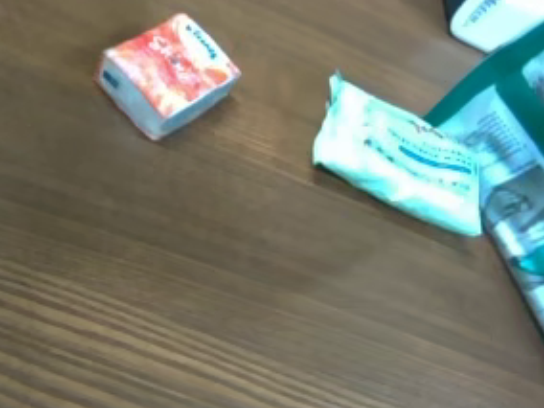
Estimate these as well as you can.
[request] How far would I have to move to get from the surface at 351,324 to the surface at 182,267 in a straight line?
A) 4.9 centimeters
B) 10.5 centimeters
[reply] B
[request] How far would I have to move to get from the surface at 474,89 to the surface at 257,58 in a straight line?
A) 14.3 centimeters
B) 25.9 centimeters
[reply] A
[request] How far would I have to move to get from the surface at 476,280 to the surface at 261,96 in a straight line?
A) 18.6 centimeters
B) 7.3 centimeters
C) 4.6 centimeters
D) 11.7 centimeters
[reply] A
